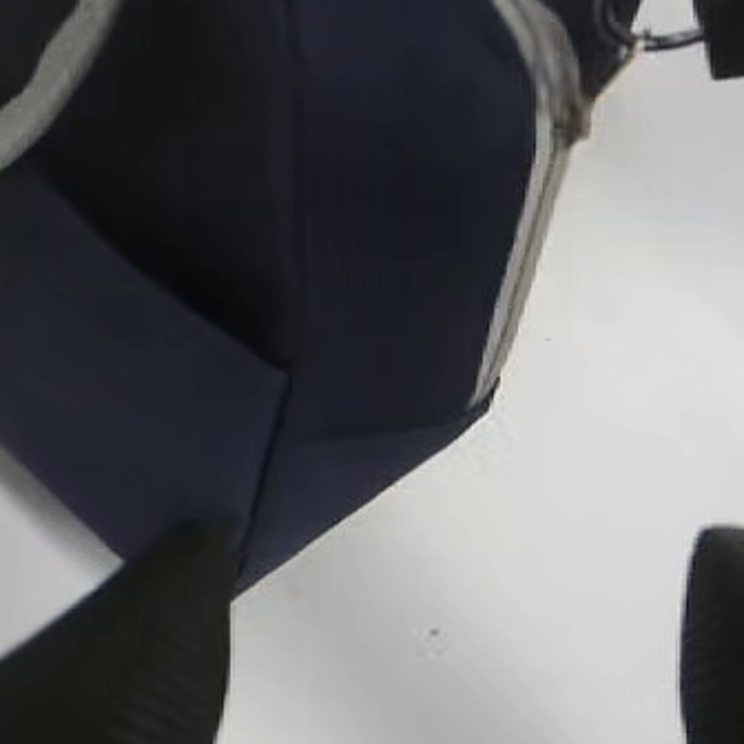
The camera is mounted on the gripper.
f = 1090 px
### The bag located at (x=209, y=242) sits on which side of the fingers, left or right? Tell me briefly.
That's left.

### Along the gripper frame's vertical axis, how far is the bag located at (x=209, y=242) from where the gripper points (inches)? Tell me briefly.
0.3 in up in the tool frame.

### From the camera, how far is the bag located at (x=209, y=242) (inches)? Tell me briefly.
Maybe 9.2 in.

